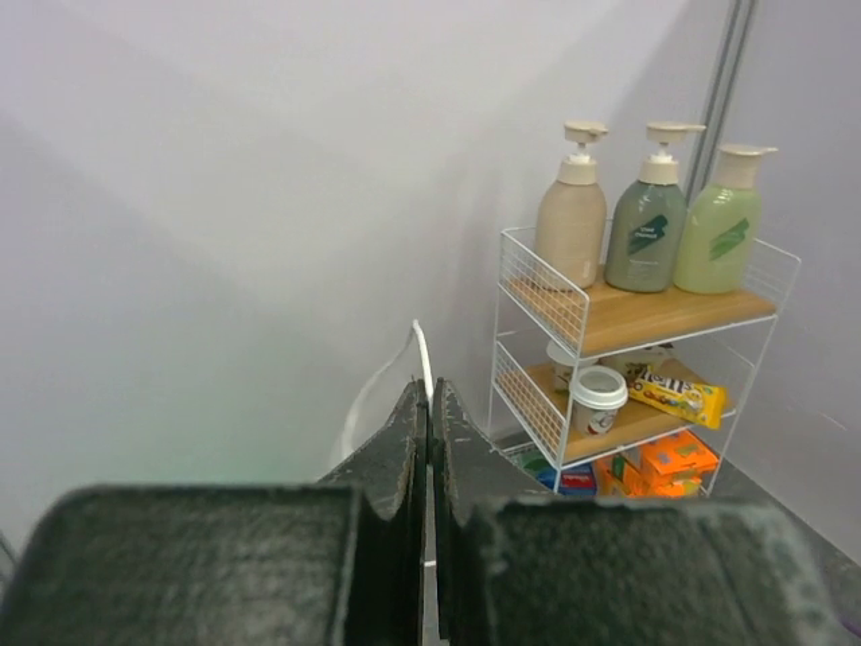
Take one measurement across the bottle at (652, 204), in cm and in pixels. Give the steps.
Actual size ≈ 20.4 cm
Edges: (634, 291), (669, 123)
Size in the image = √((669 − 634)² + (291 − 123)²) = 172 px
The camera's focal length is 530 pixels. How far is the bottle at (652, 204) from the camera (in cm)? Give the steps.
Distance from the camera = focal length × actual size / size in the image = 530 × 20.4 / 172 = 62.9 cm
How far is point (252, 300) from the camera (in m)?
0.719
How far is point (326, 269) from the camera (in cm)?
74.5
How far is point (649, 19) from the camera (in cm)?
78.3
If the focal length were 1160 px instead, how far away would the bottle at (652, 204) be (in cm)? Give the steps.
Distance from the camera = focal length × actual size / size in the image = 1160 × 20.4 / 172 = 137.6 cm
